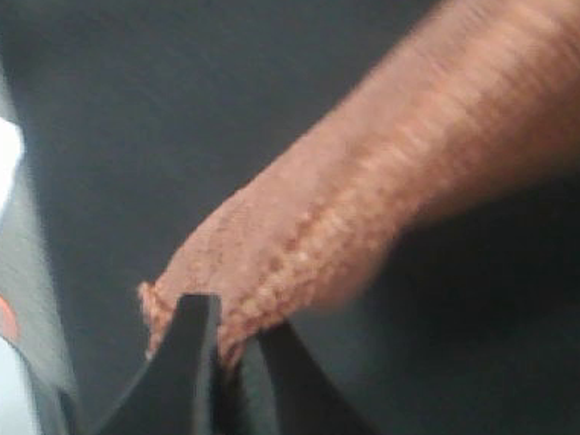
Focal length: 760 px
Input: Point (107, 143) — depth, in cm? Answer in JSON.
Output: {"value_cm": 36.8}
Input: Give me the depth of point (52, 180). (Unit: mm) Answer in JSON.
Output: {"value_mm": 360}
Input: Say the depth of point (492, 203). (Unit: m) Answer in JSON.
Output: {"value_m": 0.363}
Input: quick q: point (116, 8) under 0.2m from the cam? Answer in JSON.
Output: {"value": false}
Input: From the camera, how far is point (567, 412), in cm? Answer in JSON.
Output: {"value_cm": 33.3}
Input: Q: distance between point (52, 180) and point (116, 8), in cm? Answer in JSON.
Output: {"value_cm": 10.4}
